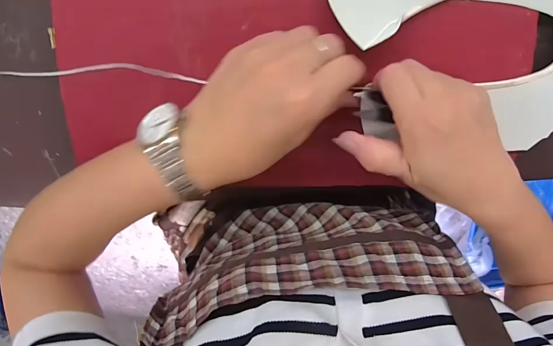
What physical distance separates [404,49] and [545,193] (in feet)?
3.711

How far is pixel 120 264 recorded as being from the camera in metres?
1.281

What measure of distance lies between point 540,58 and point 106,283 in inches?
61.85

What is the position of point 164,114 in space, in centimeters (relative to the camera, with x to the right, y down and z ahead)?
(-7.1, -3.6, 21.5)

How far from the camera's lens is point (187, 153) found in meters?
0.209

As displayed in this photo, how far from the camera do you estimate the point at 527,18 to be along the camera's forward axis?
0.213 meters

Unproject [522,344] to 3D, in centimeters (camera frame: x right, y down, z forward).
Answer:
(15.9, 11.8, 17.8)

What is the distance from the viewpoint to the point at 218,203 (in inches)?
16.38

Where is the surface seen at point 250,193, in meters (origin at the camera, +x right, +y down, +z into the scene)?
(-0.029, 0.022, 0.400)

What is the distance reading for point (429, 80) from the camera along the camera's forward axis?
0.684 ft

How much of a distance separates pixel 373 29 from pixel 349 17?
0.018 m

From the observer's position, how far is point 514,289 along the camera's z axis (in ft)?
0.991

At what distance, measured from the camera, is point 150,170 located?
21.3 cm

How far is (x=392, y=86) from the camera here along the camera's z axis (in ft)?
0.687

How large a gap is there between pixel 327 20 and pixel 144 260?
1.266 metres

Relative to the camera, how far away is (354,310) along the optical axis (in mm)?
217

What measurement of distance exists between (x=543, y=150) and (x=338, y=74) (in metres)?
0.207
